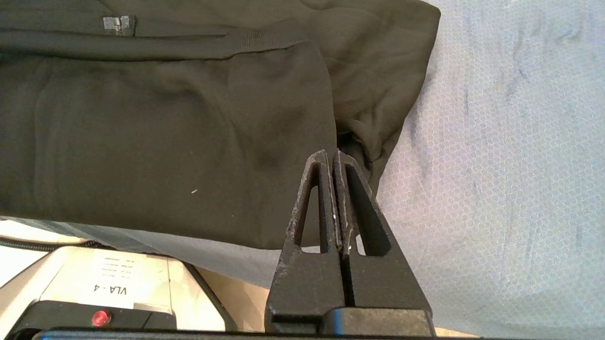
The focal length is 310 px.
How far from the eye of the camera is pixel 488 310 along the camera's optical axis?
0.263 m

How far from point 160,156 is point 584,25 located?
0.460 metres

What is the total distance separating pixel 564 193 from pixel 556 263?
6.1 cm

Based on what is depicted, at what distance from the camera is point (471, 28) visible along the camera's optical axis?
330 mm

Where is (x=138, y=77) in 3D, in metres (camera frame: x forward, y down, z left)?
(0.301, -0.093, 0.165)

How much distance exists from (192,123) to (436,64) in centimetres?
24.9

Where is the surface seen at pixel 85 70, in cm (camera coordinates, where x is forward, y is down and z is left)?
(30.6, -10.2, 22.2)

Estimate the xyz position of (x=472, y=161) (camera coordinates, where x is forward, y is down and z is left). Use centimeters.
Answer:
(27.2, -0.8, -15.2)

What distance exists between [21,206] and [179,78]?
185 mm

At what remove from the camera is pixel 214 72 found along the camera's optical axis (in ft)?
0.949

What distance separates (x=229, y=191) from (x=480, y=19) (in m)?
0.328

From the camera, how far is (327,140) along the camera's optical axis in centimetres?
23.7

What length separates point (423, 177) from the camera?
0.271 meters

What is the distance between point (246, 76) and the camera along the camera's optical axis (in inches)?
10.95

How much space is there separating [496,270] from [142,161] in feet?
1.058

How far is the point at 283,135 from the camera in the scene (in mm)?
254

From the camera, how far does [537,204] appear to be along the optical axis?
26.2 cm

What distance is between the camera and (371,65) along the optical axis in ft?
0.993
